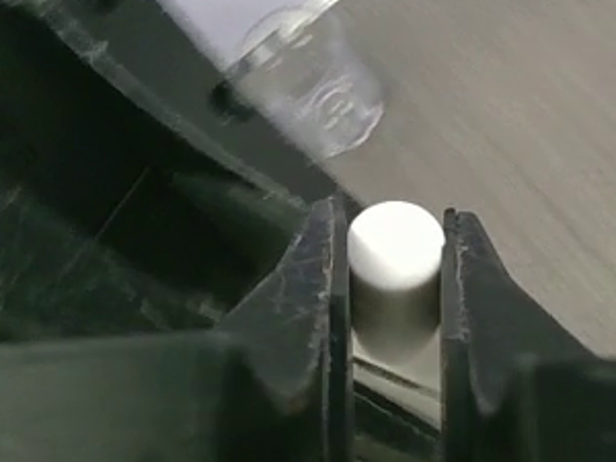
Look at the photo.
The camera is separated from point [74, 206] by 154 mm.
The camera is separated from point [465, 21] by 577 mm.
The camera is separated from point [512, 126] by 531 mm.
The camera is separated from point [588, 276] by 474 mm.
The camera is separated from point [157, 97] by 150 mm.
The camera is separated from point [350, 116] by 581 mm.
